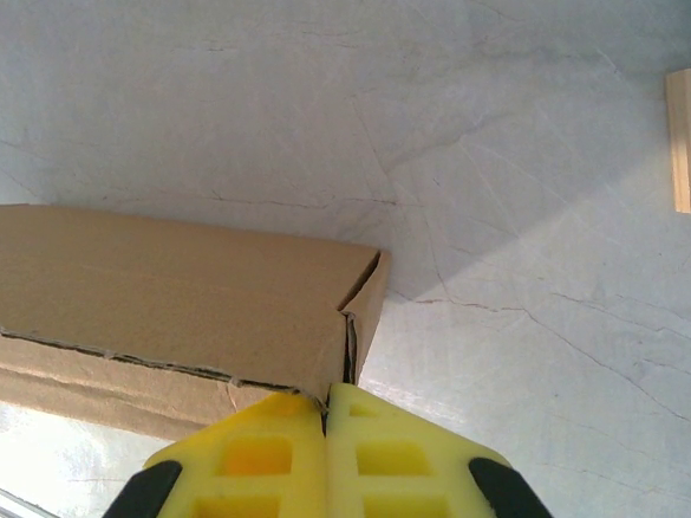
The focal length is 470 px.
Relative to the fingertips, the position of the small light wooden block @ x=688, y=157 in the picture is higher.
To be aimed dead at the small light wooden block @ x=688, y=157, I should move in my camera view up.
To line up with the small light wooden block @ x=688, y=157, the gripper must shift right.
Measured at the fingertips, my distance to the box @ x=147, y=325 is 5 cm.
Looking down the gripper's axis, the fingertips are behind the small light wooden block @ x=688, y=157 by 12 cm.
